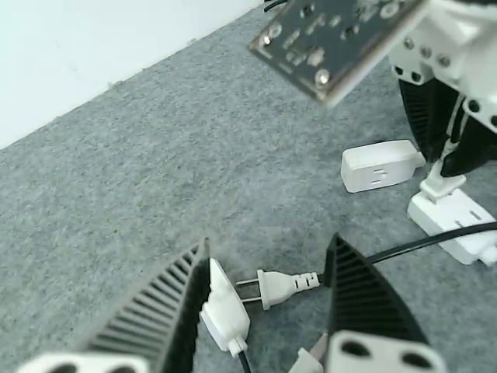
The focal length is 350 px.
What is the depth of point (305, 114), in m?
0.329
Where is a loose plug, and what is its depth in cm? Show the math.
Pixel: (283, 286)
Endpoints: (272, 271), (284, 300)
Size in pixels = sqrt((284 - 272)^2 + (300 - 271)^2) = 31 px
Physical size: about 1.9 cm
Distance from the camera = focal length * physical size / size in pixels = 350 * 1.9 / 31 = 21.5 cm
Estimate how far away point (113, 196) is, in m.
0.319
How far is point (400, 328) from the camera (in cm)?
8.1
